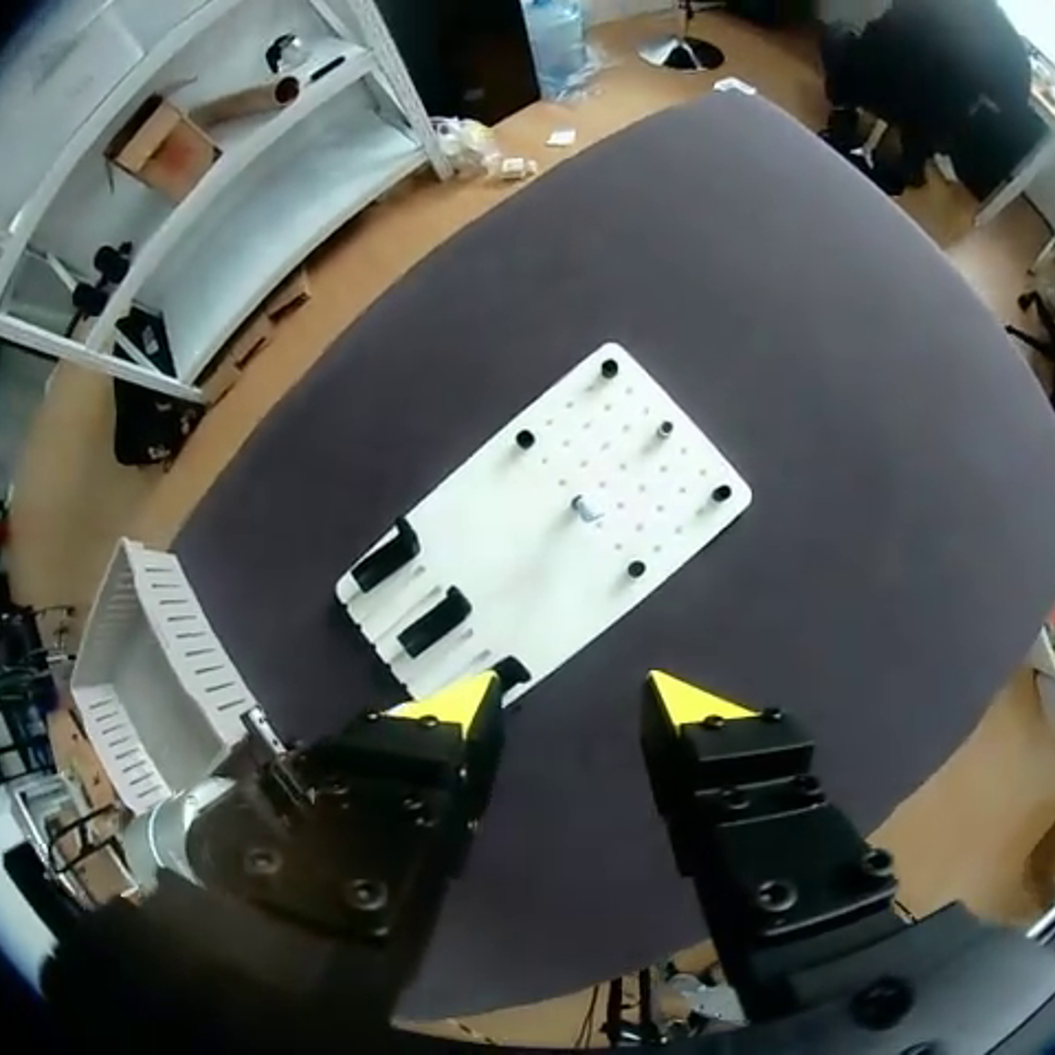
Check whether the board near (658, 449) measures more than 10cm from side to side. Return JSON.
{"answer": true}
